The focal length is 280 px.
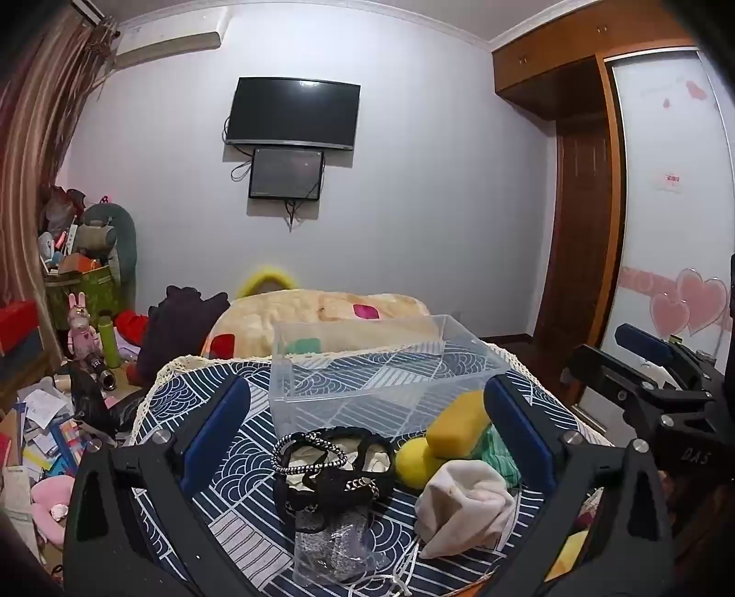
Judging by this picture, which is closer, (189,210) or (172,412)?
(172,412)

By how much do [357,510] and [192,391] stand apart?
27.9 cm

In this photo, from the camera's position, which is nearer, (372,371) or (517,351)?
(372,371)

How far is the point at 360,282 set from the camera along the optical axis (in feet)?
5.69

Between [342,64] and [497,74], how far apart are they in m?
1.24

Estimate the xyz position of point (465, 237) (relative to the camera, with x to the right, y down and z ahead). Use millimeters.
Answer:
(675, -417, 1847)

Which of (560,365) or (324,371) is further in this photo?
(560,365)

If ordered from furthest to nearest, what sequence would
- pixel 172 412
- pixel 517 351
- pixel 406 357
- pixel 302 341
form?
pixel 517 351
pixel 406 357
pixel 302 341
pixel 172 412

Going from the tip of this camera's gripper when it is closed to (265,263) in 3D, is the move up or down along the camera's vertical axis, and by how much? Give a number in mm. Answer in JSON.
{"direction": "up", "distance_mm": 231}

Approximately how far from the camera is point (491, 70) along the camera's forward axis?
154.6 cm

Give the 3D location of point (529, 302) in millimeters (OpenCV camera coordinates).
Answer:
(1427, 48, 2214)

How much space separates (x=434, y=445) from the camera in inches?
7.31

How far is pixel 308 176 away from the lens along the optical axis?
1405 mm

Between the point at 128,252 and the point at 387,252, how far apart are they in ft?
5.20

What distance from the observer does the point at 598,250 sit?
1.54 meters

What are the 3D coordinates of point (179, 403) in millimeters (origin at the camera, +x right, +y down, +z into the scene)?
(-240, 135, 282)

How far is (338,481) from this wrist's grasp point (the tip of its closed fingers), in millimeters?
102

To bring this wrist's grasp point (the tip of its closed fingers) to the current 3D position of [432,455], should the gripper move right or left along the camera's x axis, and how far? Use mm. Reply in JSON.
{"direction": "right", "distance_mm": 52}

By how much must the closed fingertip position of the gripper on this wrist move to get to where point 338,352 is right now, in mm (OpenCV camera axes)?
(-42, 44, 266)

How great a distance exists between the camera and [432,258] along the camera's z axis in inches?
71.74

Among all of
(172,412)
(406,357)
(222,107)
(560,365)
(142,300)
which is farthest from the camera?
(560,365)

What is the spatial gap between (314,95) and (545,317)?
2.38m

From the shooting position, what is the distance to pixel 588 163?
152.3 cm

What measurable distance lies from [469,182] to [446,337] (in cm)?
167.8

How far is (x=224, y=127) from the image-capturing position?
124.9cm

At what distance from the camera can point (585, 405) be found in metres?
1.10

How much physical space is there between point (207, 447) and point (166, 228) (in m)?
1.74
